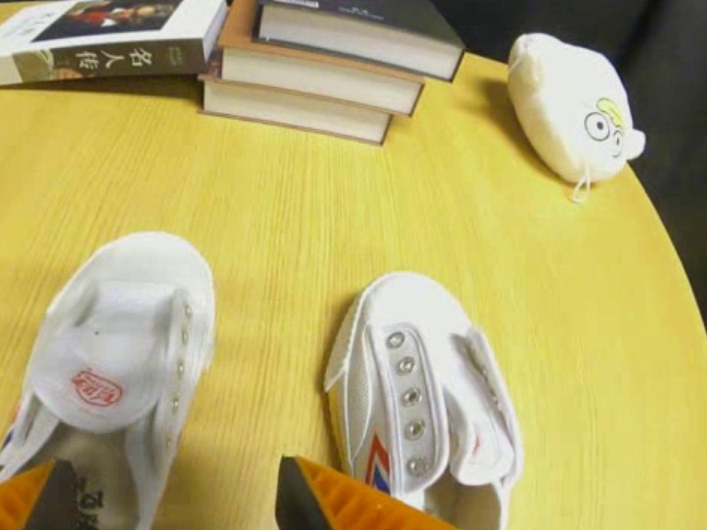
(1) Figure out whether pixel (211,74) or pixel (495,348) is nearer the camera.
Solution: Pixel (495,348).
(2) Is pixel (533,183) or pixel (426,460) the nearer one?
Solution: Pixel (426,460).
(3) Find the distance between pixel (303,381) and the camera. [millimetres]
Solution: 267 mm.
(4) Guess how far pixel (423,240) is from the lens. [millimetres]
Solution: 363 mm.
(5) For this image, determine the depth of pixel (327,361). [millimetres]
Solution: 279 mm.
